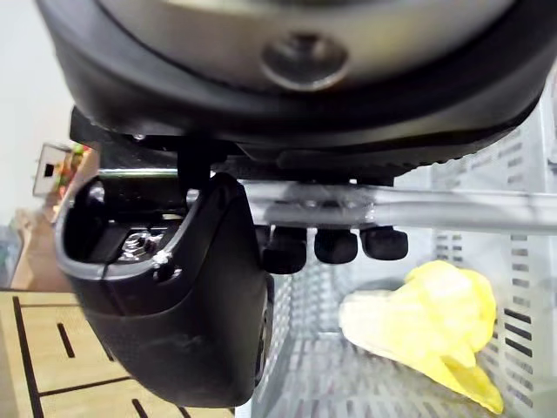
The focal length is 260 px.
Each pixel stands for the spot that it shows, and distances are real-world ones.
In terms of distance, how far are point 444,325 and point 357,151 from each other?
22.9cm

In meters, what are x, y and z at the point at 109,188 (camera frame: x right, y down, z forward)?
(-0.041, -0.006, 0.061)

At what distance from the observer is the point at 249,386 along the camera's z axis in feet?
0.28

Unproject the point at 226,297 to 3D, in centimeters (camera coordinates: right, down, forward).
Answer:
(-1.5, 2.2, 6.8)

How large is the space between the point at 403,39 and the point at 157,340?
74 mm

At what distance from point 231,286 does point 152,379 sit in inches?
1.18

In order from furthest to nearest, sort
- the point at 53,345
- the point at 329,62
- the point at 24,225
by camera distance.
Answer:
the point at 24,225, the point at 53,345, the point at 329,62

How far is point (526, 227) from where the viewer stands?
10.1 cm

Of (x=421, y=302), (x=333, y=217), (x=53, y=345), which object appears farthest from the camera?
(x=53, y=345)

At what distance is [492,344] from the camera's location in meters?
0.22

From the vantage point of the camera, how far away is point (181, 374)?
2.59 inches

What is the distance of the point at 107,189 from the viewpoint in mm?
61

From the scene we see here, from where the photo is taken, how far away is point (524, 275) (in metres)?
0.20

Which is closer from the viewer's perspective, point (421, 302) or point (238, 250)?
point (238, 250)

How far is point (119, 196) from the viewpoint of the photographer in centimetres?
6.2

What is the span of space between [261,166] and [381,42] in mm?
57

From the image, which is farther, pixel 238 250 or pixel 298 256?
pixel 298 256

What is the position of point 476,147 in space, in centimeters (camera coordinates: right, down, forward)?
(4.7, -1.6, 6.4)

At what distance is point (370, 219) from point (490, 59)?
6.4 cm

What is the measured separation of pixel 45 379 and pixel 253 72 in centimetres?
74.3

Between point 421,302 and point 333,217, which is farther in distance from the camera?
point 421,302

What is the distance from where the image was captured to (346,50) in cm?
4.2

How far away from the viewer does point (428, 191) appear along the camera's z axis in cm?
10.0
